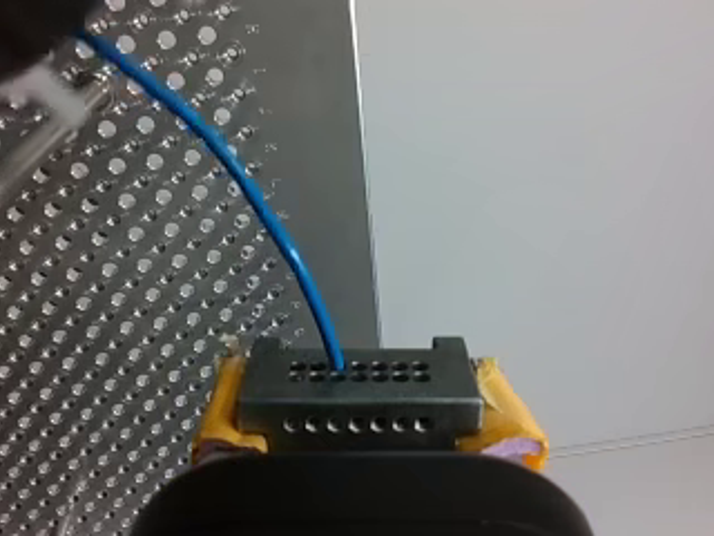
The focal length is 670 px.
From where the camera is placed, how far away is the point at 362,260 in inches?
15.85

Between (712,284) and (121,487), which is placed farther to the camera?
(712,284)

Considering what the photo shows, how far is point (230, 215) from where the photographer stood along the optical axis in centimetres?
38.0

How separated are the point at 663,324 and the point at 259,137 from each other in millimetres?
1096

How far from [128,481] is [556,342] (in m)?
0.938

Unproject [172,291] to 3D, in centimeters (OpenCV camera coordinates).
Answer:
(-11.0, 1.4, 39.8)

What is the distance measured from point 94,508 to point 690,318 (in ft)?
3.671

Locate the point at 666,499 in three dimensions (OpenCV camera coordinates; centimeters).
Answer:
(56.8, 42.5, 123.8)

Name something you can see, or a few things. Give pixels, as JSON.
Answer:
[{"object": "blue cable", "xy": [262, 211]}]

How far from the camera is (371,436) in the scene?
0.123 m

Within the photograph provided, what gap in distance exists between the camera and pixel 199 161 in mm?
365

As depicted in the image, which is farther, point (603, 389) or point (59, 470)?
point (603, 389)

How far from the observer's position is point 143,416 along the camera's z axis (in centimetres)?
43.8

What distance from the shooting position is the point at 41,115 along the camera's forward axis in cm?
34.5

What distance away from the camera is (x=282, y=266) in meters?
0.399

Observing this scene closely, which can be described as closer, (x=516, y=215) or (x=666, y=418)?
(x=516, y=215)

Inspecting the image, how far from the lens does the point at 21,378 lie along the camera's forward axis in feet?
1.360

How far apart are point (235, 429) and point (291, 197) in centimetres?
26.7
